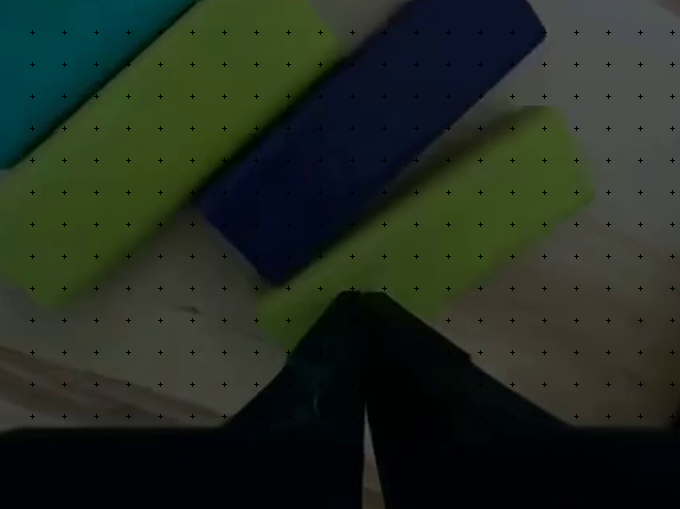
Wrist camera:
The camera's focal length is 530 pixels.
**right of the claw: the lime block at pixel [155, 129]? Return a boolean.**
false

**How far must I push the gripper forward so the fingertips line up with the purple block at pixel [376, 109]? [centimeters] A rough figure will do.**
1 centimetre

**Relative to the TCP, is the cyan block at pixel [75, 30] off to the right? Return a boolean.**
false

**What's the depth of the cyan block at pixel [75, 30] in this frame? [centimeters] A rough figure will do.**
9 centimetres

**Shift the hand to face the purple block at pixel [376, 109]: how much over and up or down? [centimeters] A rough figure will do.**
0 centimetres to the right, then 4 centimetres up

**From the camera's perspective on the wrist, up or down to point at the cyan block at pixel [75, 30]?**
up

